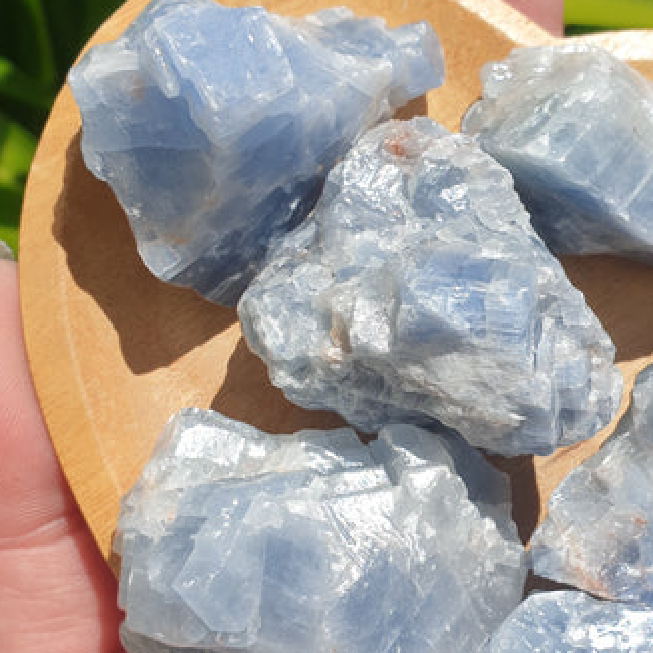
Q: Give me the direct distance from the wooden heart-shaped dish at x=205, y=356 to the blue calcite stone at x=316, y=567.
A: Approx. 3.6 centimetres.
